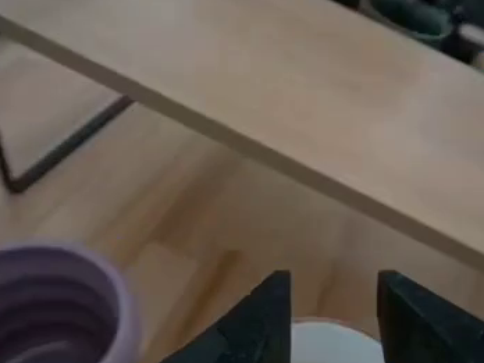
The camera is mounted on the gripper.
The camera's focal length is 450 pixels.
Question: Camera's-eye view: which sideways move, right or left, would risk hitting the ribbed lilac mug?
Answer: left

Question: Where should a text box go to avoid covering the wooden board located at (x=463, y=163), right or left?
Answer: left

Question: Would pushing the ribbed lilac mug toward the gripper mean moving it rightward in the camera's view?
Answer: yes

